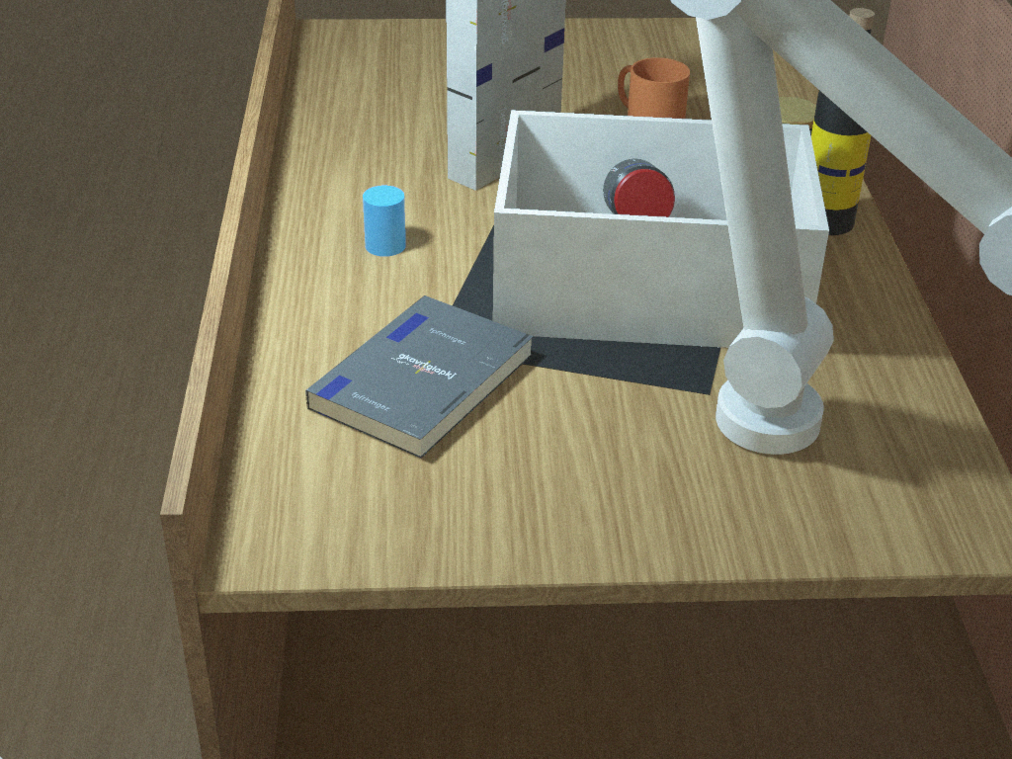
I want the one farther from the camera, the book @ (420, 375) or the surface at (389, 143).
The surface at (389, 143) sits farther back.
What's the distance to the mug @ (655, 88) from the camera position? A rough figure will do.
Roughly 210 centimeters from the viewpoint.
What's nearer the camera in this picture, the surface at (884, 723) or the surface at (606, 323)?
the surface at (606, 323)
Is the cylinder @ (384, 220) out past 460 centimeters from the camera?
No
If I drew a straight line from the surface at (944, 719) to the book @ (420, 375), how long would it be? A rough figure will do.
About 99 centimeters, straight-line.
